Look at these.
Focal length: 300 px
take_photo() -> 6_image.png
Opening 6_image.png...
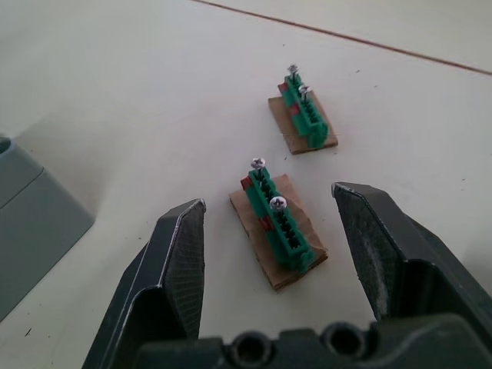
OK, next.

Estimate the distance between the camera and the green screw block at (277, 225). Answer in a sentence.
The green screw block at (277, 225) appears at a camera distance of 111 mm.
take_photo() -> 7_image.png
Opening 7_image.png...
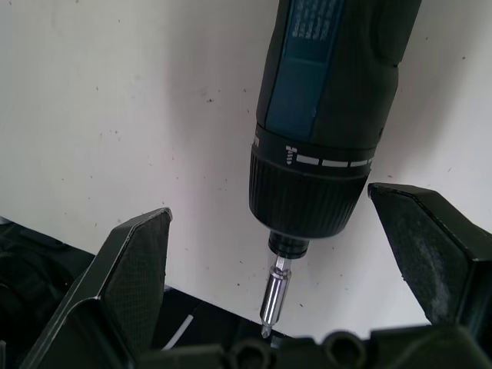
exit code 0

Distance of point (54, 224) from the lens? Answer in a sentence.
Seen from the camera, point (54, 224) lies at a depth of 208 mm.
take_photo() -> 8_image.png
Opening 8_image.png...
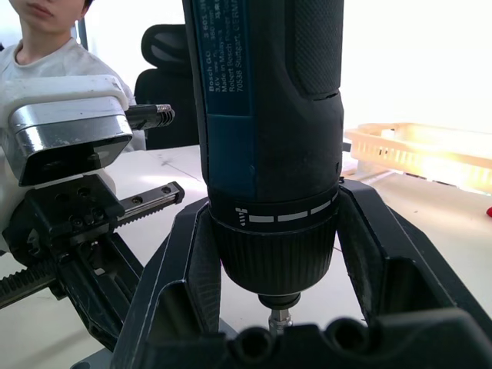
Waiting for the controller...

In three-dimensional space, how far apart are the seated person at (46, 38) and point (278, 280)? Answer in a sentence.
The vector from the seated person at (46, 38) to point (278, 280) has a length of 1000 mm.
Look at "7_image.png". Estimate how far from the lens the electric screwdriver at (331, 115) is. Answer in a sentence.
From where the picture was taken, the electric screwdriver at (331, 115) is about 81 mm away.
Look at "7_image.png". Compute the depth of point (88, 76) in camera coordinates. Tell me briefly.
Along the camera's viewing axis, point (88, 76) is 149 mm out.
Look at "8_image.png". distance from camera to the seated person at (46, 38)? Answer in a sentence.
The camera sees the seated person at (46, 38) at a depth of 796 mm.
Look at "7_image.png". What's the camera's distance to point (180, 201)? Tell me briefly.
Point (180, 201) lies at roughly 160 mm from the camera.
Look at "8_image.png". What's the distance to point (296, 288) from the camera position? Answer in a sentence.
Relative to the camera, point (296, 288) sits at a depth of 86 mm.
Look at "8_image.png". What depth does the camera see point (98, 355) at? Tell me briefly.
Point (98, 355) sits 118 mm from the camera.
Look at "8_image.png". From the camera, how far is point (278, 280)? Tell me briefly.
From the lens, point (278, 280) is about 83 mm away.
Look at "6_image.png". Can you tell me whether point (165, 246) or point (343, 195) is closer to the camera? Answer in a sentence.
In the comparison between point (165, 246) and point (343, 195), the closer to the camera is point (165, 246).
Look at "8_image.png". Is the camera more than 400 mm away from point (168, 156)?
Yes.
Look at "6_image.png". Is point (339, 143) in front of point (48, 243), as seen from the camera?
No.
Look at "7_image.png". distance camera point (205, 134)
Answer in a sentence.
From where the picture was taken, point (205, 134) is about 140 mm away.
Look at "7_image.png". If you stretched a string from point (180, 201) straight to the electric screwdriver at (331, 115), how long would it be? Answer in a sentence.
Point (180, 201) and the electric screwdriver at (331, 115) sit about 102 mm from each other.
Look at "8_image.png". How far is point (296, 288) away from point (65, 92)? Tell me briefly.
Going straight from point (296, 288) to point (65, 92) covers 101 mm.
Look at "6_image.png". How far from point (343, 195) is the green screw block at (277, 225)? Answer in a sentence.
A string stretched from the green screw block at (277, 225) to point (343, 195) would measure 26 mm.
